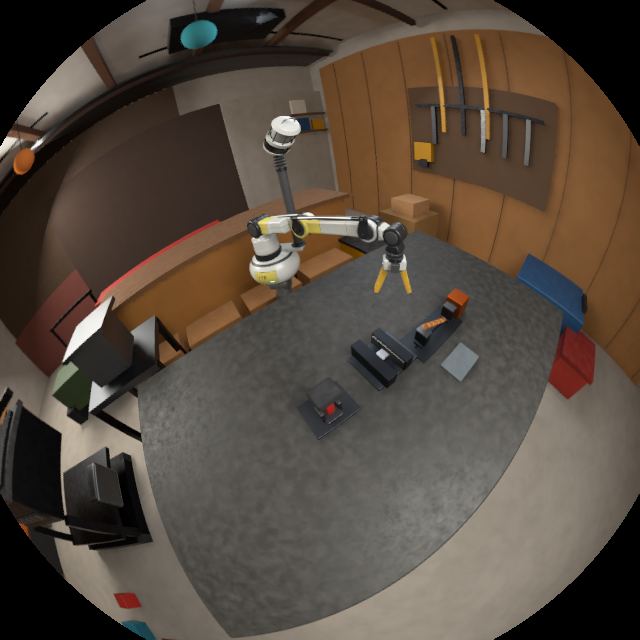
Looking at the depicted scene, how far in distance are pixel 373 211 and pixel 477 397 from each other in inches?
172.23

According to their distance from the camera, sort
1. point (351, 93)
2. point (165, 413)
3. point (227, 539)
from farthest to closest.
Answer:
point (351, 93) > point (165, 413) > point (227, 539)

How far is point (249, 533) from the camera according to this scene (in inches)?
18.71

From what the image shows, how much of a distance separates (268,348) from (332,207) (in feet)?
6.712

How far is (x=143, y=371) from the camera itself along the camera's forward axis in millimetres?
1115

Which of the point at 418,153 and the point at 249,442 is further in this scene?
the point at 418,153

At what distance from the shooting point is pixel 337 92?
8.736 ft

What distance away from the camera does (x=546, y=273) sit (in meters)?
1.532

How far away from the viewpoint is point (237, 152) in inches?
126.99

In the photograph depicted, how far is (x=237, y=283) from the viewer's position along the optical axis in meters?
2.264

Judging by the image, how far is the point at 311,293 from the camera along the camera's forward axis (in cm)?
130.8

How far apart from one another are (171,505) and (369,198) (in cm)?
510.5

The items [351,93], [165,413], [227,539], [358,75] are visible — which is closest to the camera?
[227,539]

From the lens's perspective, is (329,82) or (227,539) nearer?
(227,539)

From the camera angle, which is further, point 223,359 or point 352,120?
point 352,120

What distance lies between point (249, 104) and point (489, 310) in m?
5.081

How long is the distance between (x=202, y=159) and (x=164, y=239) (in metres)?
1.759

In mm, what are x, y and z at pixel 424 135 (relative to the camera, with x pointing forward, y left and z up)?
(2176, -1555, 2745)

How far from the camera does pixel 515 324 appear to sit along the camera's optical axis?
886mm

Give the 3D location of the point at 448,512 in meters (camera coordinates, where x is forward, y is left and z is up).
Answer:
(0.435, -0.426, -0.638)

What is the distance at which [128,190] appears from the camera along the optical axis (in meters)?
2.425

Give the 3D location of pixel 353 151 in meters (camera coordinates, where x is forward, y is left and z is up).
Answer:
(3.523, -0.684, 3.442)

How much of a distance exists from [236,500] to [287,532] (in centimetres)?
22.1
